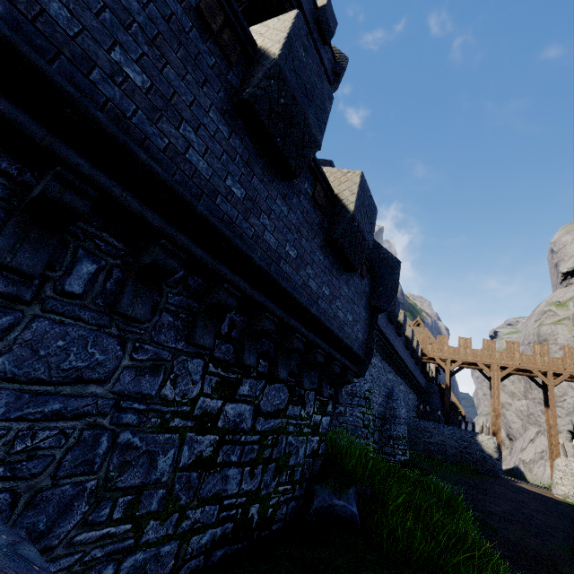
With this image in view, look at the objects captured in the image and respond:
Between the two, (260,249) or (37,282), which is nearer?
(37,282)

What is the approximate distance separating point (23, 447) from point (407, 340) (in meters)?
27.4

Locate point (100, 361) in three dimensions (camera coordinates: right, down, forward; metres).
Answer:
(-1.82, 0.73, 2.80)

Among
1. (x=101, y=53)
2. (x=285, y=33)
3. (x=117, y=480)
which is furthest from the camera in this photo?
(x=285, y=33)

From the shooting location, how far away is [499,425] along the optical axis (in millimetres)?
25906

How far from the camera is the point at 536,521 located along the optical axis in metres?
14.1

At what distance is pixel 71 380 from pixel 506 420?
75569 mm

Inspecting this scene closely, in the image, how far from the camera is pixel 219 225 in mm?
3373

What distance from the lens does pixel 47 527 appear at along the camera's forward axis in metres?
2.46

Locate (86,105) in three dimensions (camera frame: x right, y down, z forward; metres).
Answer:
(-1.55, -1.40, 2.22)

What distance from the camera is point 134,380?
309cm

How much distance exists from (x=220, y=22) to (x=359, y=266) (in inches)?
193

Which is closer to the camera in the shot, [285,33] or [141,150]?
[141,150]

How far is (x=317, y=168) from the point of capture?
568 cm

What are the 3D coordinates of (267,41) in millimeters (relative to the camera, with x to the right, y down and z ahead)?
(-267, -3395, 3973)

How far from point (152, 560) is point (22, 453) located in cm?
208

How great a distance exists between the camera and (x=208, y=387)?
12.9 feet

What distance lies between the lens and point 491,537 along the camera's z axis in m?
11.5

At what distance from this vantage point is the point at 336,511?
18.5 feet

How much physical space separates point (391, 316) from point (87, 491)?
20275mm

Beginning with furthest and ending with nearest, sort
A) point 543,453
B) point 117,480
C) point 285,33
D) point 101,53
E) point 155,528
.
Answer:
point 543,453 > point 285,33 > point 155,528 > point 117,480 > point 101,53

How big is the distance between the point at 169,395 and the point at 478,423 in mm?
88476

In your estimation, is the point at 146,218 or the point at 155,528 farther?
the point at 155,528
